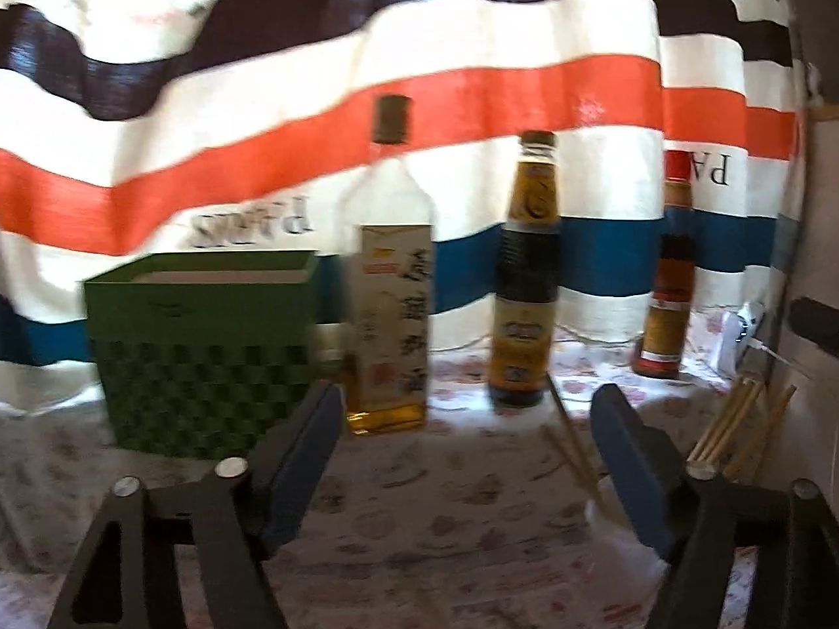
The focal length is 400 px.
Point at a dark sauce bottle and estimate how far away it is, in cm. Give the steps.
Location: (525, 275)
Opposite edges: (495, 267), (558, 272)
Apparent size = sqrt((558 - 495)^2 + (272 - 267)^2) = 63 px
True size: about 5.6 cm
Distance from the camera = focal length * true size / apparent size = 400 * 5.6 / 63 = 35.6 cm
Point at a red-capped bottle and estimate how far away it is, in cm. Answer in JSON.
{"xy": [669, 275], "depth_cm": 40.1}
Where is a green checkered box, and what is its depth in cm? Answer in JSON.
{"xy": [203, 347], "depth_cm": 21.5}
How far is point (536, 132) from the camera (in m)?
0.327
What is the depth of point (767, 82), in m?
0.353
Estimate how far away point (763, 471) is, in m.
0.387
